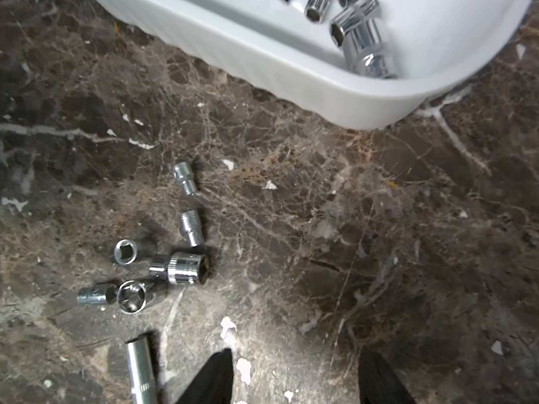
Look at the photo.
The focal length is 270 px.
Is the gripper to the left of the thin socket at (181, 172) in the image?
no
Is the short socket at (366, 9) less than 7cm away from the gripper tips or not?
no
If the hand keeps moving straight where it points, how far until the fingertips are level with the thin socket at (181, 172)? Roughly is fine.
9cm from the fingertips.
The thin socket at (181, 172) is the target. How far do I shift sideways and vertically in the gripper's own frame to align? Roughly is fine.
Move the gripper 7cm left and 3cm up.
